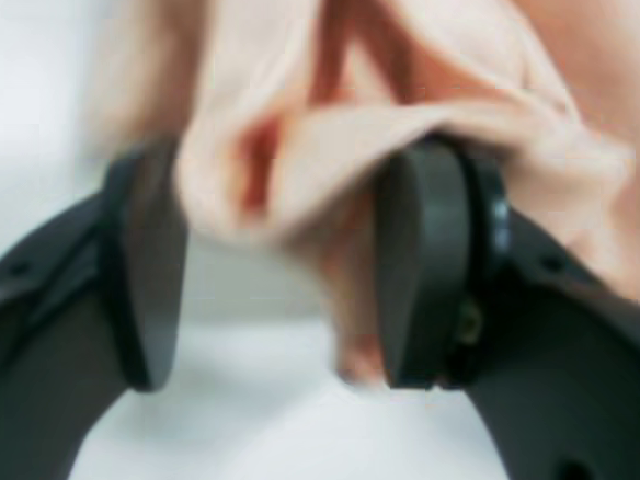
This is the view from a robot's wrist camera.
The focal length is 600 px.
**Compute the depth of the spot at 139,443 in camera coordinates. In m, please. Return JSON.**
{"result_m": 0.209}

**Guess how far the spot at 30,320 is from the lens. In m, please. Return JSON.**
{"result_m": 0.076}

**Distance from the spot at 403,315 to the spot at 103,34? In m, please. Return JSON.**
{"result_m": 0.148}

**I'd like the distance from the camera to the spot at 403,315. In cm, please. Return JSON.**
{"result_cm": 9.1}

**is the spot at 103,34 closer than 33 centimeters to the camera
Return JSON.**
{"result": true}

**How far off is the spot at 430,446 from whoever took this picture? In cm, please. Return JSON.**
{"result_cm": 20.4}

